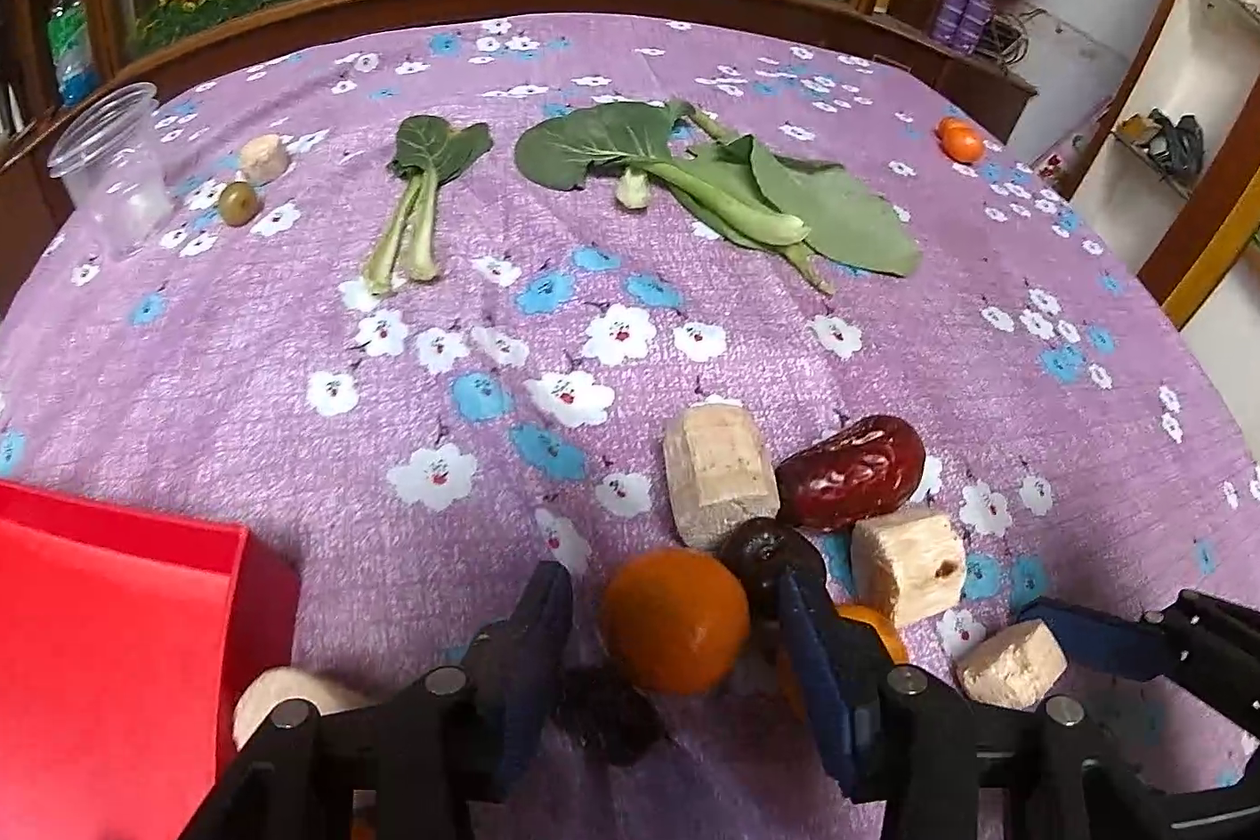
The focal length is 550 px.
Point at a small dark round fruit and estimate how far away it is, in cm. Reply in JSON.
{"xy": [240, 203], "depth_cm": 18.9}
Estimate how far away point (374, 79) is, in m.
0.306
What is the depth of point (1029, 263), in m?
0.299
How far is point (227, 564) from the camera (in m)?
0.106
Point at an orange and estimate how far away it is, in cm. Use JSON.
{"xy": [675, 609], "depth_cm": 11.2}
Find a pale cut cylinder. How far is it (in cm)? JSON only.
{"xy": [714, 452], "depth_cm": 13.9}
